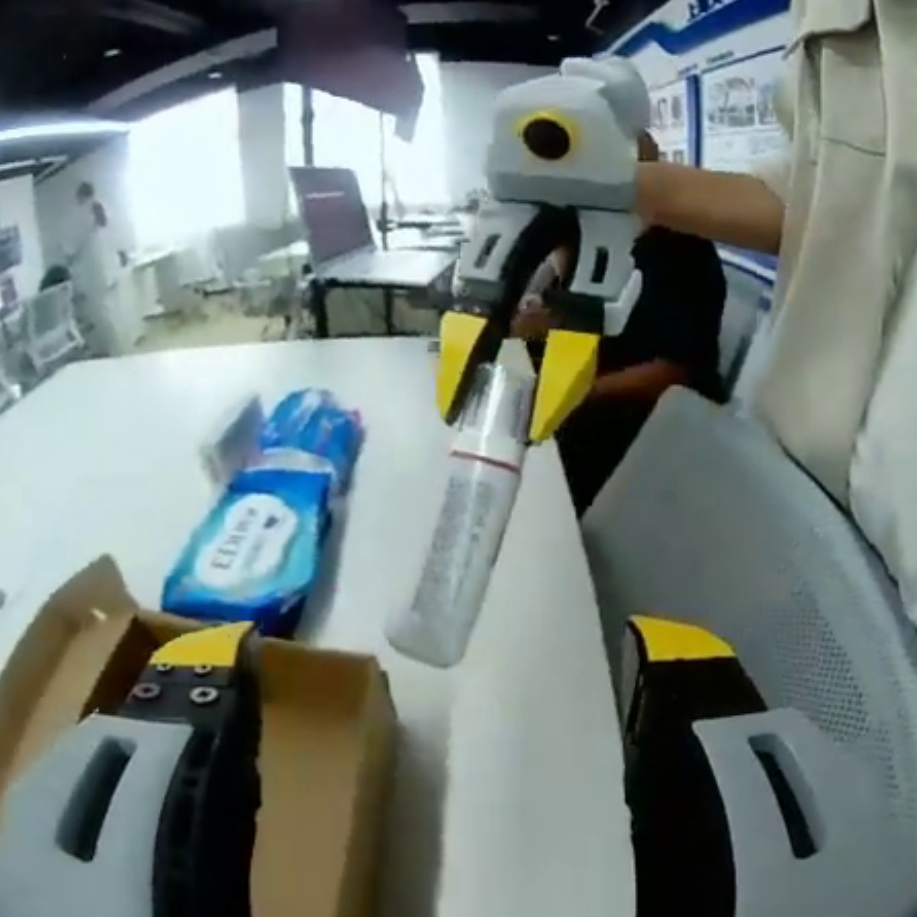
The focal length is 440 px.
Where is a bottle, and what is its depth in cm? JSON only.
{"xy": [430, 630], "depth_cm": 14.9}
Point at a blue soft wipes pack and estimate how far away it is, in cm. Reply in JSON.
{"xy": [247, 568], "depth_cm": 29.5}
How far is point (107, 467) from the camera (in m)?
0.46
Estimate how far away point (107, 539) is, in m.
0.35
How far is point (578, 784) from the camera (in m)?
0.19
